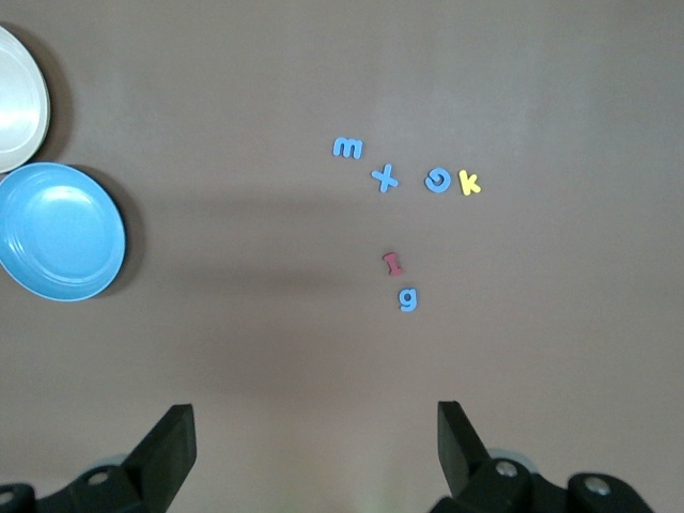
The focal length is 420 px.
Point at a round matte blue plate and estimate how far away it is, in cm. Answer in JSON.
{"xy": [62, 237], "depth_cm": 59.8}
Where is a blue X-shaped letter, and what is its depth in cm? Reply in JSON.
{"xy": [386, 179], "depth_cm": 55.4}
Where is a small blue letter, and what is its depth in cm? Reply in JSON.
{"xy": [438, 181], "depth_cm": 55.1}
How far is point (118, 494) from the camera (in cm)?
9.7
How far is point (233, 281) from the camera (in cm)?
60.4
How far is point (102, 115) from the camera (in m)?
0.562
